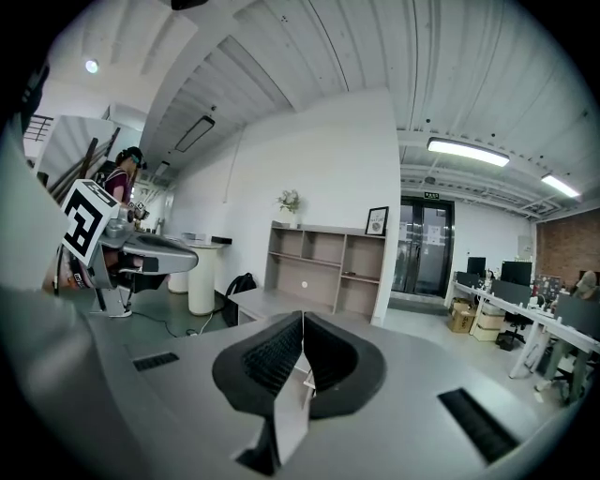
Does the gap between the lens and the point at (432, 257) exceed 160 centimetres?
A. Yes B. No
A.
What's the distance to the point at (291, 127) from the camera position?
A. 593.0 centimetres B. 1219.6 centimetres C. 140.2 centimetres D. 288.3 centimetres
C.
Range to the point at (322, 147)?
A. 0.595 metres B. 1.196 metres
B.
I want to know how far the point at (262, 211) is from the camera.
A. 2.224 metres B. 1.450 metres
B.
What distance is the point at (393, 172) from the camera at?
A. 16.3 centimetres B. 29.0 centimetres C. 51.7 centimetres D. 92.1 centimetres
D.
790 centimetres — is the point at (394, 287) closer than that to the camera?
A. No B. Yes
B.
